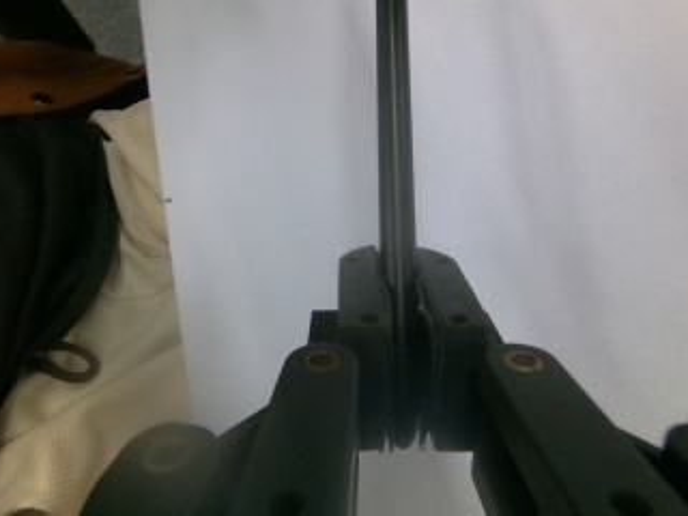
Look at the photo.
Could you check if point (246, 95) is closer to the camera than 10 cm?

no

Of point (385, 422) and point (639, 93), is the latter farther from the camera?

yes

Measure how far point (246, 95) and point (16, 119) are from each other. No need to be exact.

21 cm

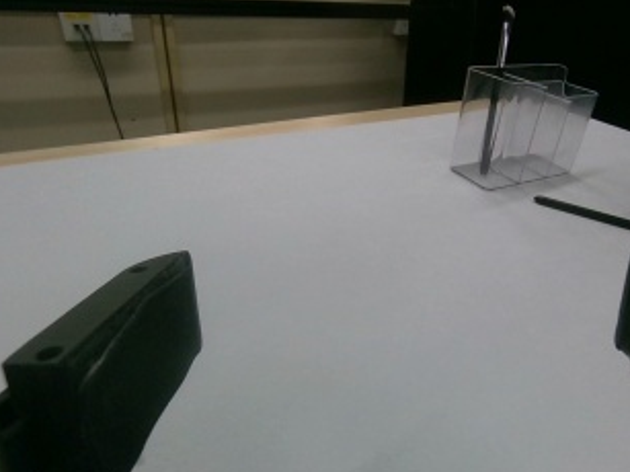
Could you check if the brush located at (626, 224) is closer to the camera than 60 cm?

yes

Of the holder located at (522, 122) and the wall socket located at (97, 27), is the latter farther from the camera?

yes

Measure how far the wall socket located at (97, 27) and the brush located at (626, 224) are from each other. No need to be exact.

139 cm

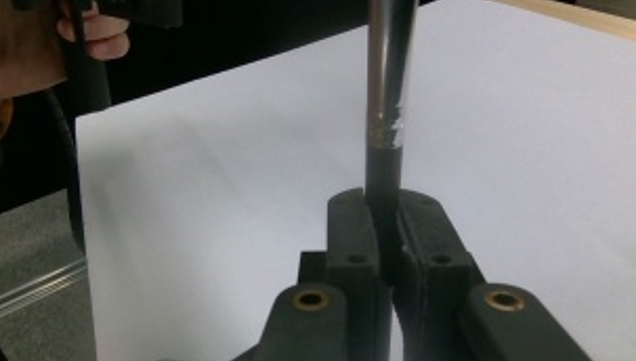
Could you check if point (318, 91) is closer to the camera than 30 cm?

no

Of the brush located at (393, 43) and point (580, 338), is the latter farther from the camera?

yes

Measure how far the brush located at (393, 43) and point (147, 5) are from each other. No need to be exact.

18 cm

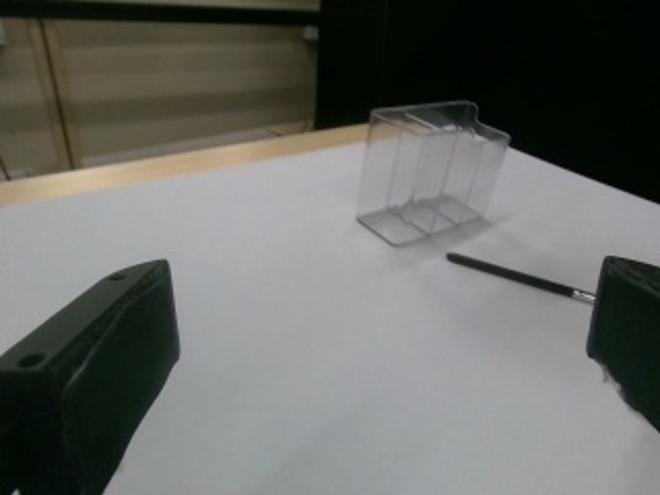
Could you check if point (324, 139) is closer to the camera than 40 cm?

no

Of point (413, 178) and point (229, 403), is the latter farther from the camera?

no

Measure how far point (161, 42) and point (324, 139) are from each other. No need to be exact.

103 cm

